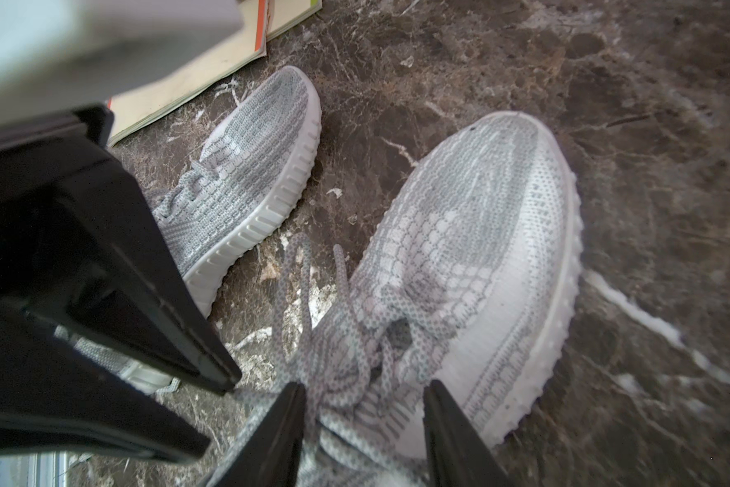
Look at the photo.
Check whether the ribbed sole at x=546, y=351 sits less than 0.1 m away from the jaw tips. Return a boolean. True
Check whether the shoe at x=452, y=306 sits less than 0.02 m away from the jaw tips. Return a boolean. False
